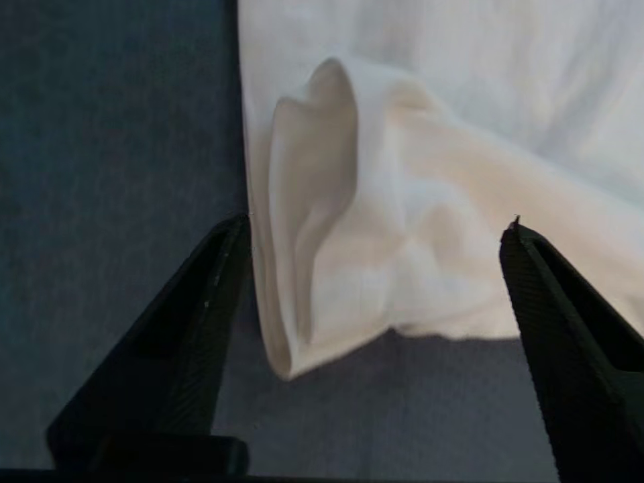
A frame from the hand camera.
The estimated depth of pixel 229,416 from the camera is sixteen centimetres.
The camera is separated from pixel 455,74 by sixteen centimetres.
Pixel 45,262 has a depth from the camera of thirteen centimetres.
The actual distance between pixel 229,416 and pixel 139,59 is close to twelve centimetres.
